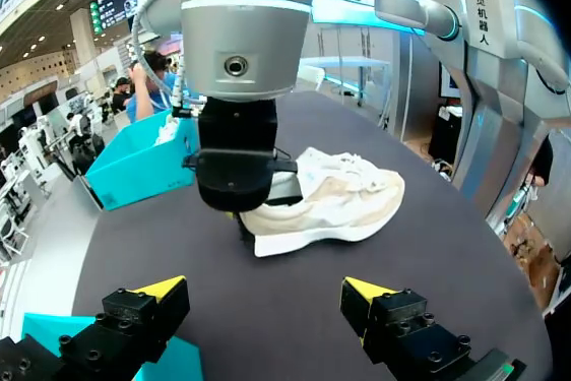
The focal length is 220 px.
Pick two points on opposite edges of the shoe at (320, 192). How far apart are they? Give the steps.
Physical size ≈ 13.7 cm
Edge pixels: (313, 148), (328, 238)
Size in pixels = √((328 − 313)² + (238 − 148)²) = 91 px
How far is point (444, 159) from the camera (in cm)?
156.9
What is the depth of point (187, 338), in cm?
26.1
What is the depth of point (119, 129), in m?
2.03
